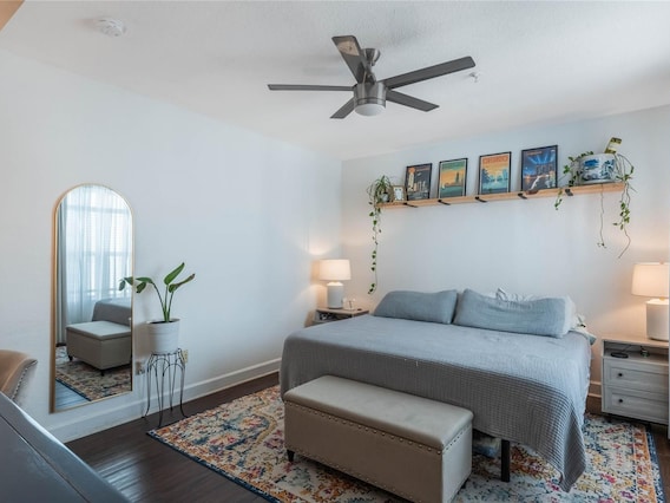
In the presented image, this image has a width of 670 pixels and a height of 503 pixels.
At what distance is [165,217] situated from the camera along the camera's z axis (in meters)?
3.34

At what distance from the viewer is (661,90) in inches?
117

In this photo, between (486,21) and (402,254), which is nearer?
(486,21)

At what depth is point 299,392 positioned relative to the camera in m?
2.43

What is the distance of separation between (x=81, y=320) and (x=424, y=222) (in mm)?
3410

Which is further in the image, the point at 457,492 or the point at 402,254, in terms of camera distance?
the point at 402,254

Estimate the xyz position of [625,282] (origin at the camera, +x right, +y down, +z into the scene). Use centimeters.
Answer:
(253, 27, 341)

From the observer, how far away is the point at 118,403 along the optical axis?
306cm

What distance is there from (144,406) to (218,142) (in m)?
2.39

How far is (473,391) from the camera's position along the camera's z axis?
2218 millimetres

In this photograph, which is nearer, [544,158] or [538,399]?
[538,399]

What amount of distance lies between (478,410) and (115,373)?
263 cm

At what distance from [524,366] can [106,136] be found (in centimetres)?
326

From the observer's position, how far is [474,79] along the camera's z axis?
2.80 metres

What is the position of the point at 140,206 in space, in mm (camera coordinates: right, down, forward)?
(-1556, -365, 3179)

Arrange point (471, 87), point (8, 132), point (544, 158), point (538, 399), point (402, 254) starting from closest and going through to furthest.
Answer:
1. point (538, 399)
2. point (8, 132)
3. point (471, 87)
4. point (544, 158)
5. point (402, 254)

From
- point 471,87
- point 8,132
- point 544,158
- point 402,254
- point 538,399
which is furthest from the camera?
point 402,254

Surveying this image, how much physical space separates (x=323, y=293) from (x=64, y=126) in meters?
3.20

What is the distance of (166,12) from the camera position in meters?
2.08

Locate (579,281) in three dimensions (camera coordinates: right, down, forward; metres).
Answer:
(2.26, 0.28, 3.62)

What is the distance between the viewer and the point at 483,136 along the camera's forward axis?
4.14 m

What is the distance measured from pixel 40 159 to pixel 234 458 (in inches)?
91.8

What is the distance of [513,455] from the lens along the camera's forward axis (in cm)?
256
